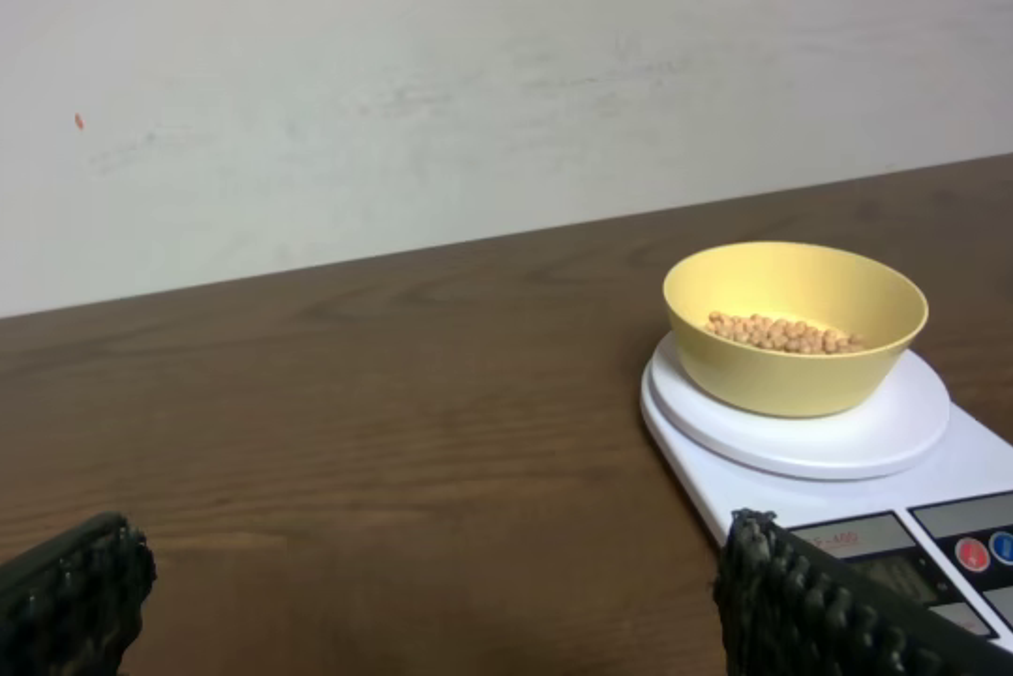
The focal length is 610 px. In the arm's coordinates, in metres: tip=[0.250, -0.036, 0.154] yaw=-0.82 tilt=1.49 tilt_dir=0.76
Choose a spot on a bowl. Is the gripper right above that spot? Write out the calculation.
Bowl: at (794, 327)
Spot straight below the gripper: below the picture
Offset right in the picture ≈ 0.183 m
Offset up in the picture ≈ 0.224 m
Picture right, in the arm's axes = (cos(yaw), sin(yaw)) = (cos(-0.82), sin(-0.82)) = (0.682, -0.731)
Picture up, in the arm's axes = (-sin(yaw), cos(yaw)) = (0.731, 0.682)
Move = offset right * picture right + offset up * picture up = 0.183 * (0.682, -0.731) + 0.224 * (0.731, 0.682) = (0.289, 0.019) m
New position = tip + move = (0.250, -0.036) + (0.289, 0.019) = (0.539, -0.017) m
Length of the move = sqrt(0.289^2 + 0.019^2) = 0.290 m
Lined up (within 0.02 m)? 0.290 >= 0.02, so no
